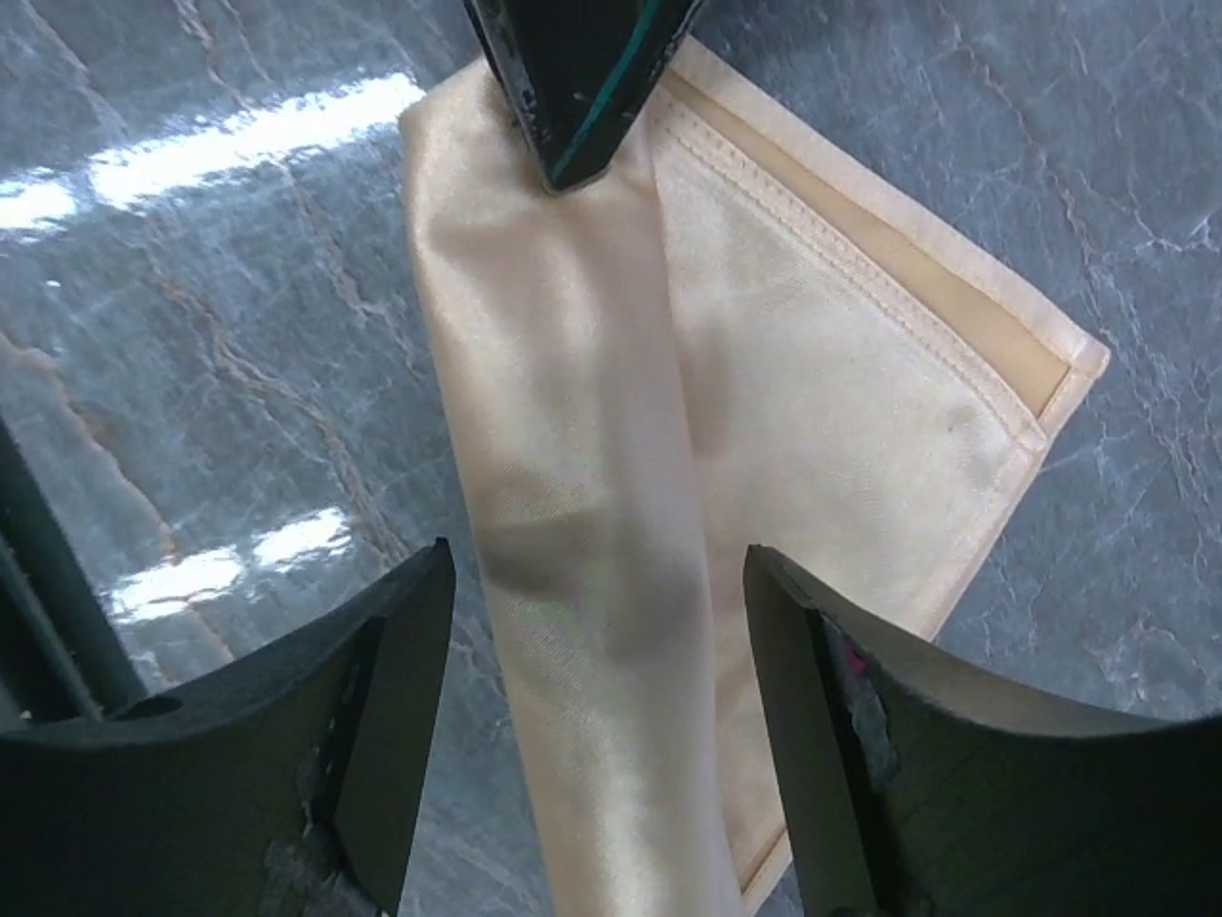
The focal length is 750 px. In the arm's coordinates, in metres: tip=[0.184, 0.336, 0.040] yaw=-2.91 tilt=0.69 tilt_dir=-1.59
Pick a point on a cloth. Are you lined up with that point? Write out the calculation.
Cloth: at (722, 348)
Going straight down, the gripper lands at: (595, 560)
Error right in the image ~ 0.035 m
Error up in the image ~ 0.041 m
Image right, in the arm's axes = (cos(yaw), sin(yaw)) = (cos(-2.91), sin(-2.91)) = (-0.973, -0.230)
Image up, in the arm's axes = (-sin(yaw), cos(yaw)) = (0.230, -0.973)
Move = error right * image right + error up * image up = 0.035 * (-0.973, -0.230) + 0.041 * (0.230, -0.973) = (-0.025, -0.048) m
New position = tip + move = (0.184, 0.336) + (-0.025, -0.048) = (0.159, 0.288) m
Length of the move = sqrt((-0.025)**2 + (-0.048)**2) = 0.054 m
Lined up (within 0.02 m)? 0.054 >= 0.02, so no
